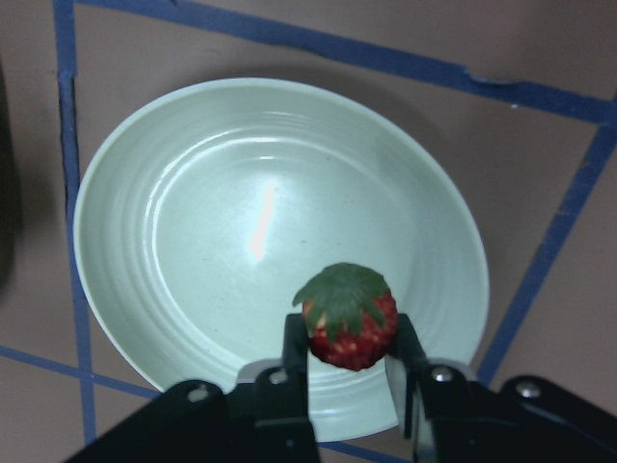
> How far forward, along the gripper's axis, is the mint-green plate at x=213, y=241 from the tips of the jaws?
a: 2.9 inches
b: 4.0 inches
a
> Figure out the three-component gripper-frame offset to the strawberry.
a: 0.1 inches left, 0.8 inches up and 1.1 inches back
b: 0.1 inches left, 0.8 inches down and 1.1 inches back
a
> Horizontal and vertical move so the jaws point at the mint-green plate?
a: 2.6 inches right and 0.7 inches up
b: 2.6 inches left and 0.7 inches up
b
